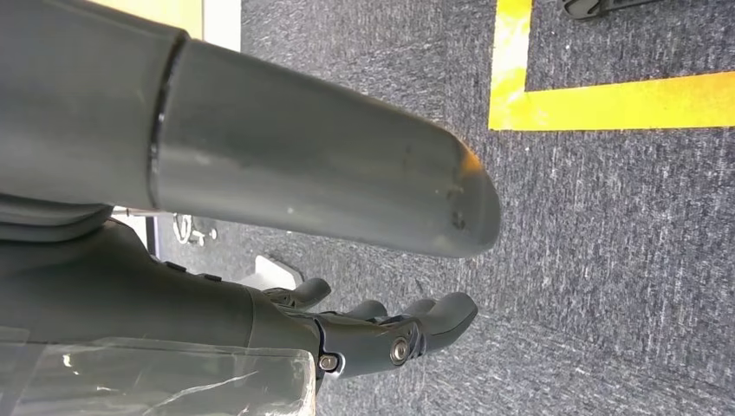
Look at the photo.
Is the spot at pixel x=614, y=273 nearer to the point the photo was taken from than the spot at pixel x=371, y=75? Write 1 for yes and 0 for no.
1

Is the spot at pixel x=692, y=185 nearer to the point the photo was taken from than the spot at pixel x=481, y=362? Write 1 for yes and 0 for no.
1

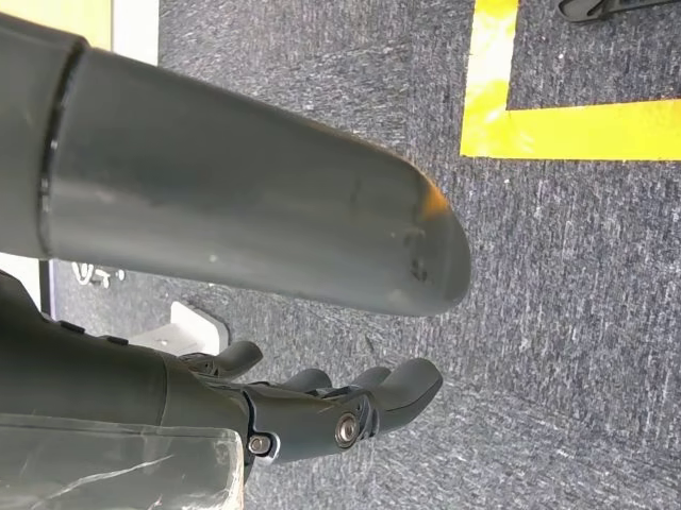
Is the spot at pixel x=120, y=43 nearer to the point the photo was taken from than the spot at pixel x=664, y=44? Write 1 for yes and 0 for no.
0

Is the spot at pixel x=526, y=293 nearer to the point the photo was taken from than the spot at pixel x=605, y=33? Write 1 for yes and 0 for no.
0

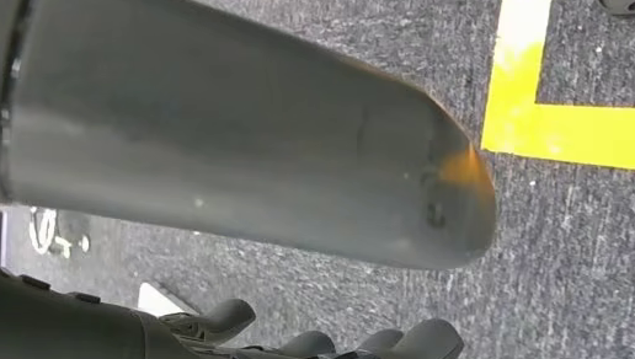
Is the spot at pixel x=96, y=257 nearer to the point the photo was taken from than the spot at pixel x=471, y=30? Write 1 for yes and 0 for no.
0

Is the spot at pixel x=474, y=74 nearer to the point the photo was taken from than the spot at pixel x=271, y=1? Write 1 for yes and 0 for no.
1

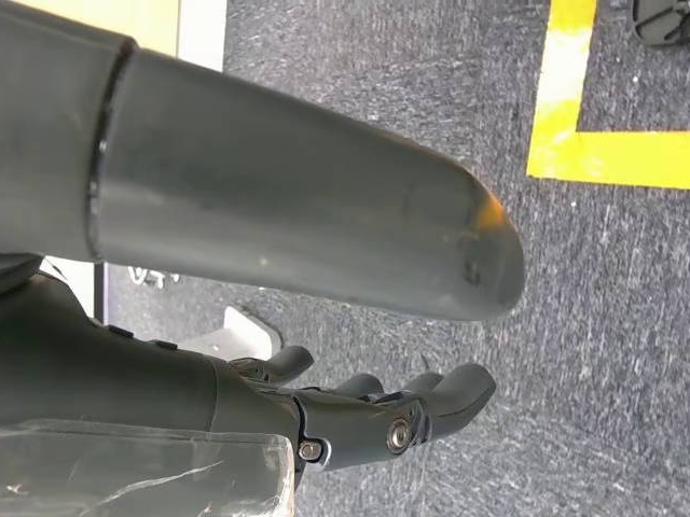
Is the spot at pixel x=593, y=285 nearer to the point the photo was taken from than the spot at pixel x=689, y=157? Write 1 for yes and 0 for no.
0

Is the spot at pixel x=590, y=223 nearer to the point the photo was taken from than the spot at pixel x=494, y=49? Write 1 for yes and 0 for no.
1

